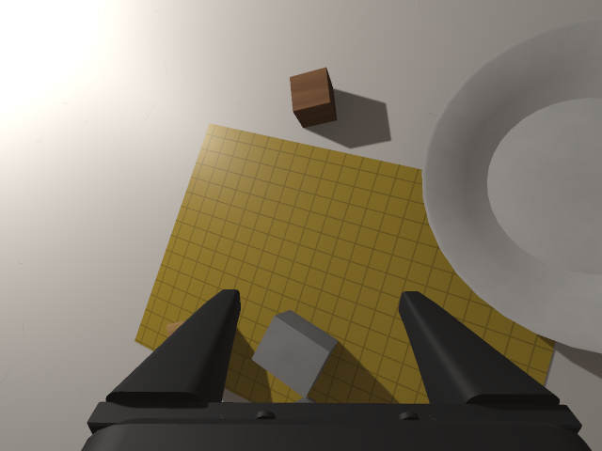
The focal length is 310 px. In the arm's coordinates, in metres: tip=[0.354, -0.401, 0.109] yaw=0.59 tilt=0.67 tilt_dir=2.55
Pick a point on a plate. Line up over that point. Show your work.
Plate: pixel (527, 182)
Where the gripper would land, going straight down: (351, 287)
Gap right in the picture: about 0.116 m
Gap up in the picture: about 0.070 m
Picture right, in the arm's axes = (cos(yaw), sin(yaw)) = (cos(0.59), sin(0.59)) = (0.831, 0.556)
Picture up, in the arm's axes = (-sin(yaw), cos(yaw)) = (-0.556, 0.831)
Move = gap right * picture right + gap up * picture up = 0.116 * (0.831, 0.556) + 0.070 * (-0.556, 0.831) = (0.057, 0.123) m
New position = tip + move = (0.354, -0.401) + (0.057, 0.123) = (0.411, -0.278) m
Distance to move = sqrt(0.057^2 + 0.123^2) = 0.136 m
Lined up before the move (within 0.02 m)? 0.136 >= 0.02, so no
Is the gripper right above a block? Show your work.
Block: pixel (294, 351)
Where the gripper would land, going straight down: (351, 287)
Gap right in the picture: about -0.033 m
Gap up in the picture: about -0.040 m
Picture right, in the arm's axes = (cos(yaw), sin(yaw)) = (cos(0.59), sin(0.59)) = (0.831, 0.556)
Picture up, in the arm's axes = (-sin(yaw), cos(yaw)) = (-0.556, 0.831)
Move = gap right * picture right + gap up * picture up = -0.033 * (0.831, 0.556) + (-0.040) * (-0.556, 0.831) = (-0.005, -0.052) m
New position = tip + move = (0.354, -0.401) + (-0.005, -0.052) = (0.349, -0.453) m
Distance to move = sqrt((-0.005)^2 + (-0.052)^2) = 0.052 m
Lined up (within 0.02 m)? 0.052 >= 0.02, so no
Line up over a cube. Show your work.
Cube: pixel (313, 98)
Where the gripper would land, going straight down: (351, 287)
Gap right in the picture: about -0.022 m
Gap up in the picture: about 0.138 m
Picture right, in the arm's axes = (cos(yaw), sin(yaw)) = (cos(0.59), sin(0.59)) = (0.831, 0.556)
Picture up, in the arm's axes = (-sin(yaw), cos(yaw)) = (-0.556, 0.831)
Move = gap right * picture right + gap up * picture up = -0.022 * (0.831, 0.556) + 0.138 * (-0.556, 0.831) = (-0.095, 0.102) m
New position = tip + move = (0.354, -0.401) + (-0.095, 0.102) = (0.259, -0.299) m
Distance to move = sqrt((-0.095)^2 + 0.102^2) = 0.139 m
Lined up before the move (within 0.02 m)? 0.139 >= 0.02, so no
